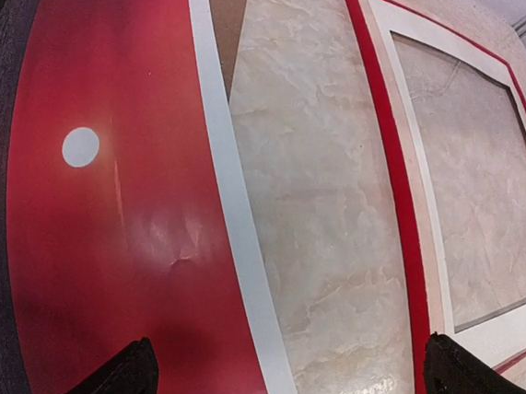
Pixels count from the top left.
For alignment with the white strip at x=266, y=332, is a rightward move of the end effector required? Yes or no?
No

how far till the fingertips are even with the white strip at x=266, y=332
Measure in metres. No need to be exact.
The white strip at x=266, y=332: 0.06 metres.

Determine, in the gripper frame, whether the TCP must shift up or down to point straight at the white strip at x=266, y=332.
Move the gripper down.

